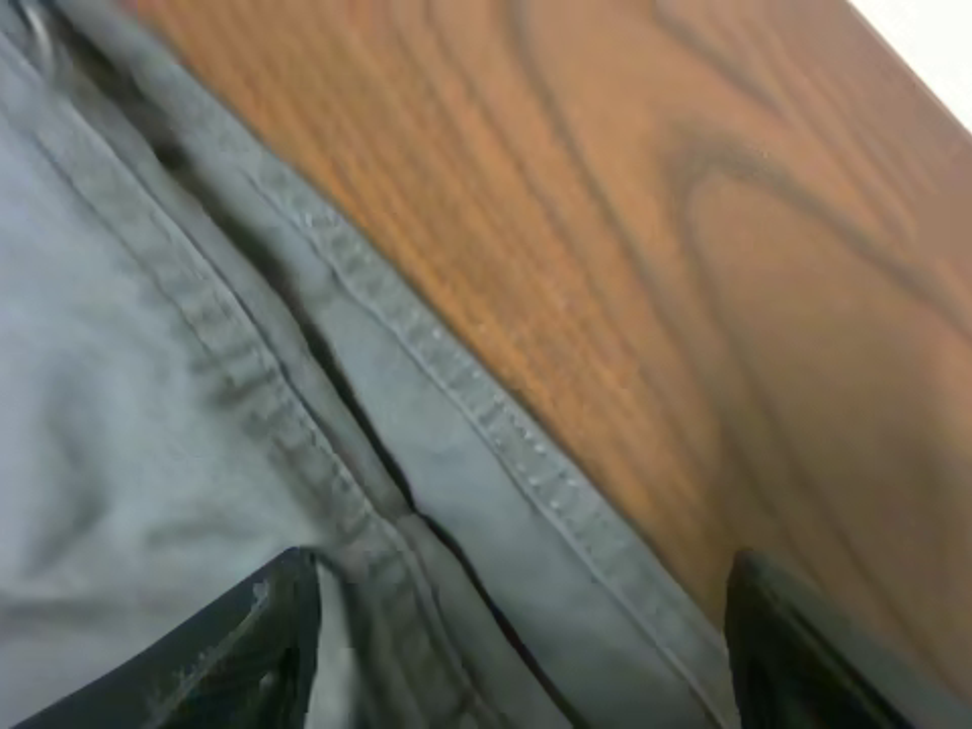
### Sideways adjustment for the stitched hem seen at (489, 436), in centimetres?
0.7cm left.

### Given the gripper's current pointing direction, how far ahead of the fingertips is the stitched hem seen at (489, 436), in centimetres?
5.1cm.

